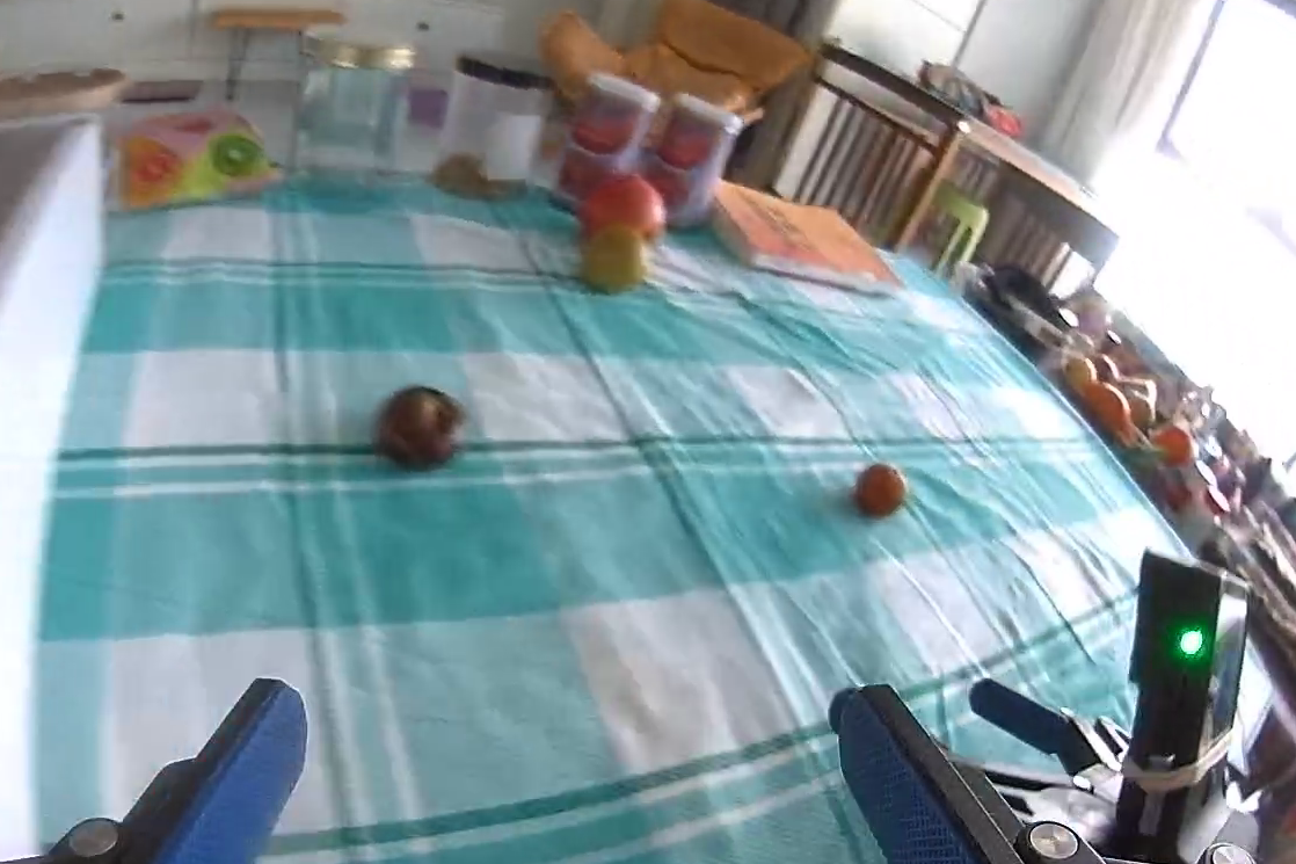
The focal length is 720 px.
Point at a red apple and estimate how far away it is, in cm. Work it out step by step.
Location: (625, 202)
Opposite edges: (581, 204), (666, 208)
Span in pixels = √((666 - 581)² + (208 - 204)²) = 85 px
True span ≈ 6.4 cm
Depth = focal length · true span / span in pixels = 720 · 6.4 / 85 = 54.2 cm
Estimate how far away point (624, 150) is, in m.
0.543
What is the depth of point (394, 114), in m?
0.472
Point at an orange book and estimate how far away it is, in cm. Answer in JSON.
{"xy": [786, 238], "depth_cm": 63.5}
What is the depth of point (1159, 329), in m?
2.262
